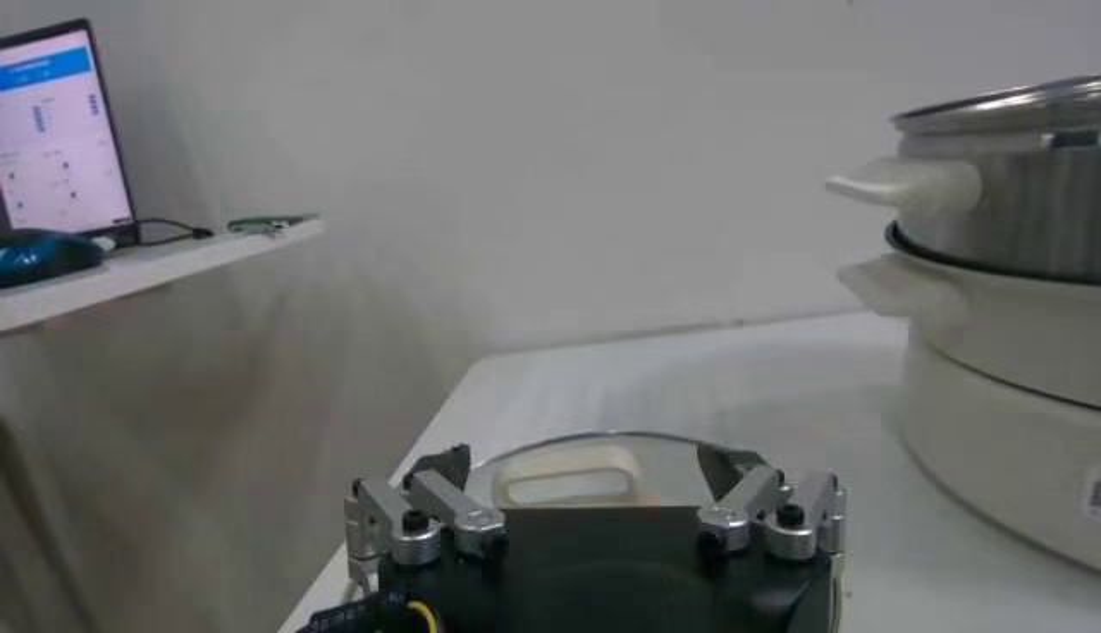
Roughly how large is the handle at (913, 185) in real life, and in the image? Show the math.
Real span ≈ 8.1 cm
Opposite edges: (826, 182), (981, 188)
Apparent span = √((981 - 826)² + (188 - 182)²) = 155 px
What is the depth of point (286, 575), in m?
0.896
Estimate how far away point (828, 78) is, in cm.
58.1
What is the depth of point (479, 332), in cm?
72.6
